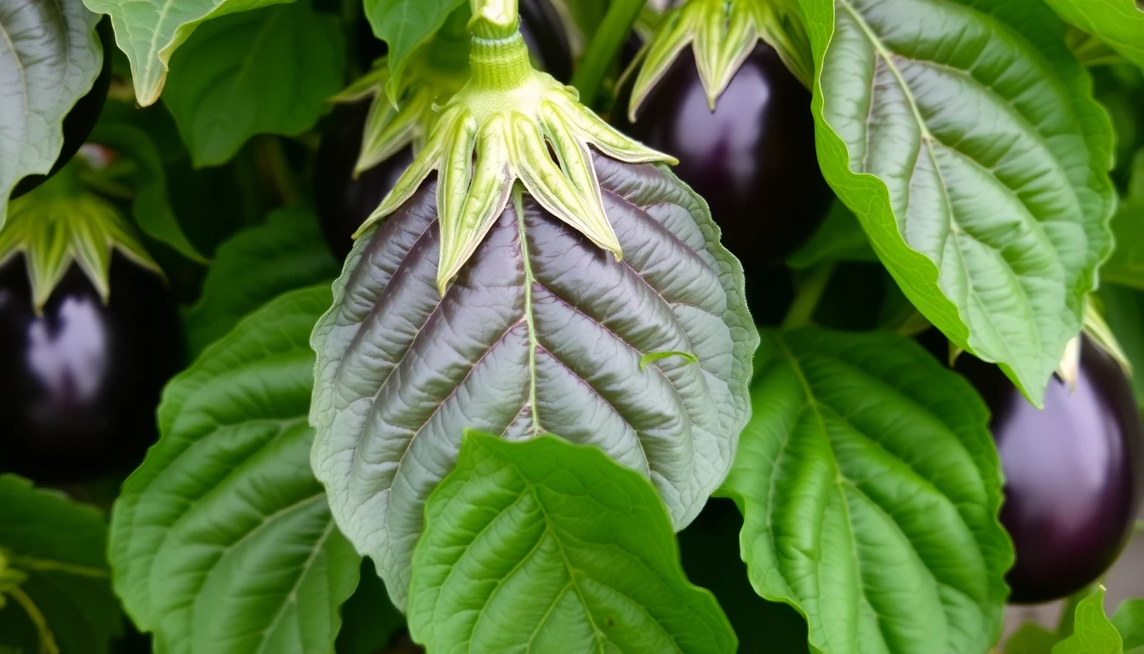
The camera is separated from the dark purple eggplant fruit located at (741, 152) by 0.57 m.
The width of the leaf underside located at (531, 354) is 0.15 m.
